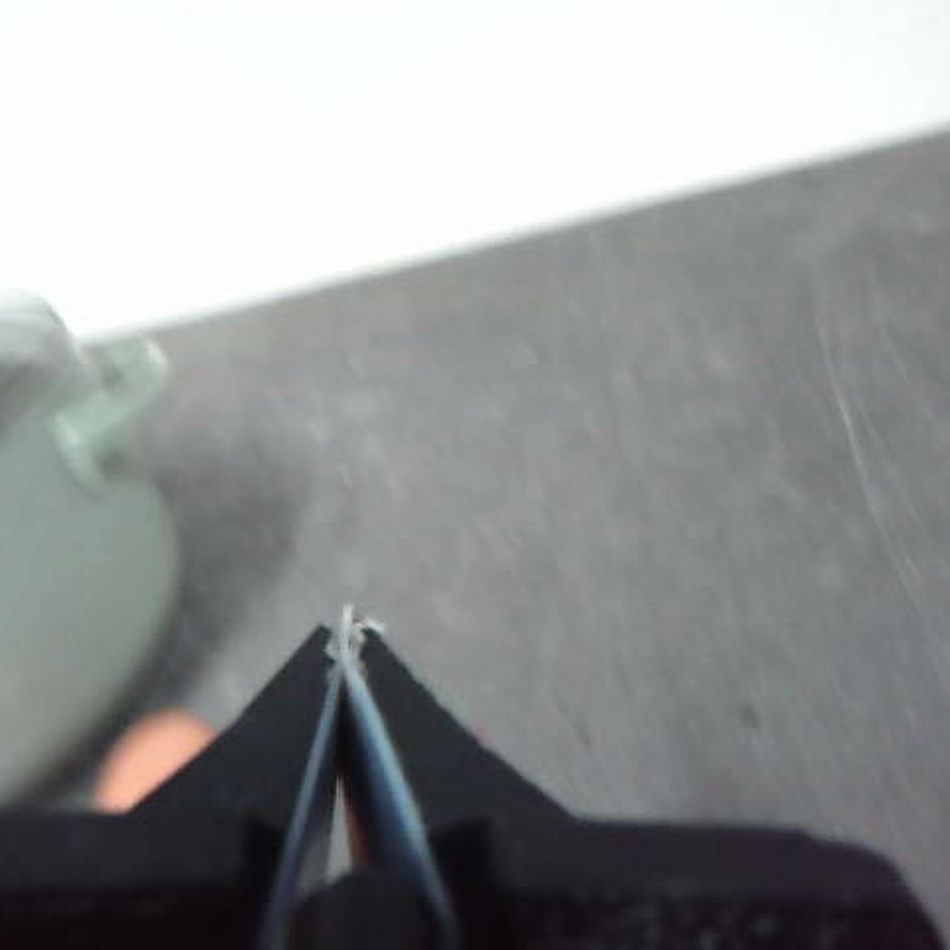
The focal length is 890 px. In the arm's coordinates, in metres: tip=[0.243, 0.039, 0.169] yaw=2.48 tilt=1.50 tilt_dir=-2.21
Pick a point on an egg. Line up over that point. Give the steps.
Egg: pixel (155, 760)
Going straight down, the gripper lands: below the image
Gap right in the image ≈ -0.094 m
Gap up in the image ≈ 0.111 m
Image right, in the arm's axes = (cos(yaw), sin(yaw)) = (cos(2.48), sin(2.48)) = (-0.789, 0.614)
Image up, in the arm's axes = (-sin(yaw), cos(yaw)) = (-0.614, -0.789)
Move = gap right * image right + gap up * image up = -0.094 * (-0.789, 0.614) + 0.111 * (-0.614, -0.789) = (0.006, -0.145) m
Target = tip + move = (0.243, 0.039) + (0.006, -0.145) = (0.249, -0.106) m
Distance to move = sqrt(0.006^2 + (-0.145)^2) = 0.145 m
Lined up before moving (within 0.02 m)? 0.145 >= 0.02, so no
